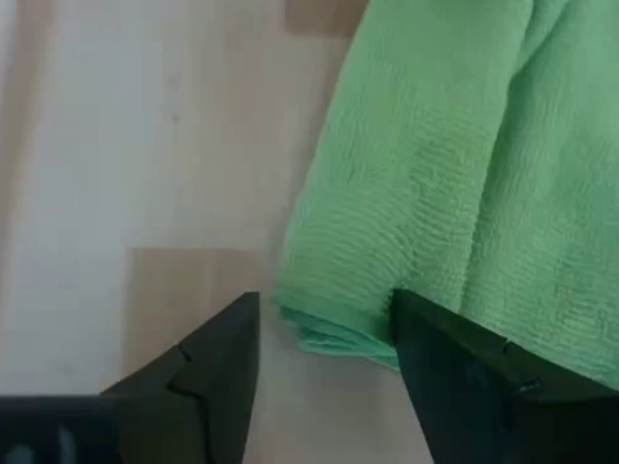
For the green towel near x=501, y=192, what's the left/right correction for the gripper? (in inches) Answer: Right by 2 in
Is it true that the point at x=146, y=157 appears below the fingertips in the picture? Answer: No
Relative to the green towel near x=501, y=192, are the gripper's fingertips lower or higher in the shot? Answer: Lower
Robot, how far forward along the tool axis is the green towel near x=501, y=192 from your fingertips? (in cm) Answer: 3 cm
